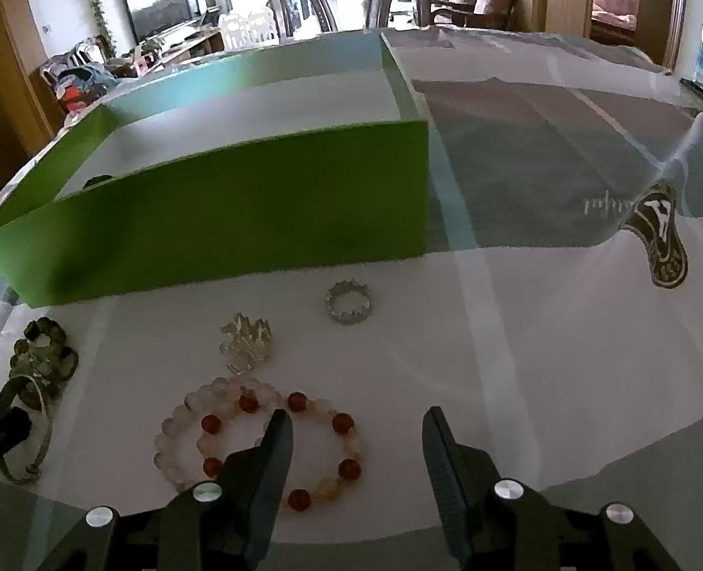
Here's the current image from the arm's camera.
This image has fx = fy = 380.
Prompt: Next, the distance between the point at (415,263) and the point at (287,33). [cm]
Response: 102.7 cm.

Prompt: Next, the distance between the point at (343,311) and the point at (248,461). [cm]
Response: 9.7 cm.

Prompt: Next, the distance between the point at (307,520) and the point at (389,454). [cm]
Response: 3.8 cm.

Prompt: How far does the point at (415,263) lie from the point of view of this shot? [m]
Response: 0.189 m.

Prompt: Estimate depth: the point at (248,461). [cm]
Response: 8.4 cm.

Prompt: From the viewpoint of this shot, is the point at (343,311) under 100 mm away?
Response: No.

